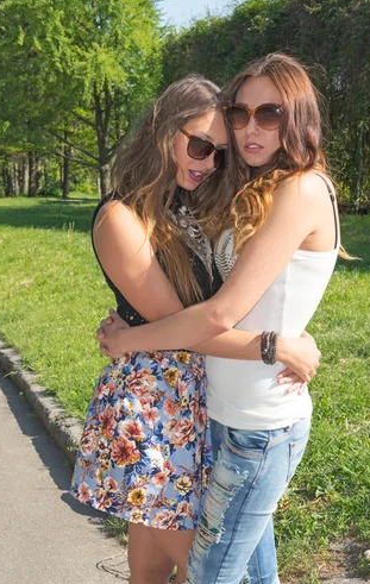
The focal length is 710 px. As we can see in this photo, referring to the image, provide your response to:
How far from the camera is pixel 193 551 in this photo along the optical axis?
1.99 meters

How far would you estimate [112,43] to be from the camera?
68.0 ft

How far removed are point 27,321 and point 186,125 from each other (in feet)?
20.1

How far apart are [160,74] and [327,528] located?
18308 mm

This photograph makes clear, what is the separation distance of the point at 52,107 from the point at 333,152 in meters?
11.7

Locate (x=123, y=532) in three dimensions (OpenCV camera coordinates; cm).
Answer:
(-32, 125, 372)

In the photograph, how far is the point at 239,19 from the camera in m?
14.7

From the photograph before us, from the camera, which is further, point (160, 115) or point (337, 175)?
point (337, 175)

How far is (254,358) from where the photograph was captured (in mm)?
1923

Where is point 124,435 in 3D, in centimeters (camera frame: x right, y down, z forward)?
(-18, 42, 208)

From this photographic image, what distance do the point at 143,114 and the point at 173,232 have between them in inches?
17.4

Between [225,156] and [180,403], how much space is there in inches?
30.9

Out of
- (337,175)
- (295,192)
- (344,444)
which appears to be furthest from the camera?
(337,175)

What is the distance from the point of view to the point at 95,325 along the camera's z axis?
7.48 metres

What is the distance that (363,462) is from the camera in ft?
12.3

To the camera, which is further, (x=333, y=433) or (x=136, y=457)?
(x=333, y=433)

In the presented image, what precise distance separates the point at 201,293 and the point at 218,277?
9cm

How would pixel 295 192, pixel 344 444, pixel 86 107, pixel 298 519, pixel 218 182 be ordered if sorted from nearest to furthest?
1. pixel 295 192
2. pixel 218 182
3. pixel 298 519
4. pixel 344 444
5. pixel 86 107

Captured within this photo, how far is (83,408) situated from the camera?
5.05m

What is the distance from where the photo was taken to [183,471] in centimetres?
214

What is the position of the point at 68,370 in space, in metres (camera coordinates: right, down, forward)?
(-0.97, 0.66, 5.94)

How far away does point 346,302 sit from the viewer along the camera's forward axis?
7.12 meters

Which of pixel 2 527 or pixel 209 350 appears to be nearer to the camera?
pixel 209 350
